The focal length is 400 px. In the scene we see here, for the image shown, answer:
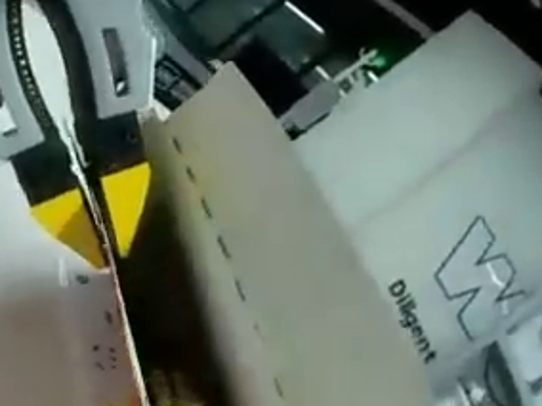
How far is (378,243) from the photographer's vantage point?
2.324m

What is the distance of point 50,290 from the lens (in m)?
0.223

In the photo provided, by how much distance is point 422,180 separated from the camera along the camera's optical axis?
89.65 inches

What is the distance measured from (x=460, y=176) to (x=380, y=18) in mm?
1845

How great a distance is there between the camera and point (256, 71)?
11.454 ft

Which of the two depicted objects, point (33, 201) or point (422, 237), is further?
point (422, 237)

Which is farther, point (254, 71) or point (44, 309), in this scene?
point (254, 71)

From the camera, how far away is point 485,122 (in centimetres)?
217.3

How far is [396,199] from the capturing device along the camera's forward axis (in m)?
2.312

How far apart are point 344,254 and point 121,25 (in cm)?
11.3

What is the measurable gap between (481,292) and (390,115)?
1.156 metres

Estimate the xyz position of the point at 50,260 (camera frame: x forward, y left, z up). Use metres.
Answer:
(0.239, 0.146, -0.039)

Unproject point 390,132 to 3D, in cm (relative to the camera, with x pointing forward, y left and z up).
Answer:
(235.6, -74.2, 41.8)

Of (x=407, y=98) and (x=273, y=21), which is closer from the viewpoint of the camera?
(x=407, y=98)

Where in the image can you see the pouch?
(115, 332)

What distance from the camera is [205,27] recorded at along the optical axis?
13.584 feet

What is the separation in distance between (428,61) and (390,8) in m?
1.311

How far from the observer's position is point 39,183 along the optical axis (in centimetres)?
13.5
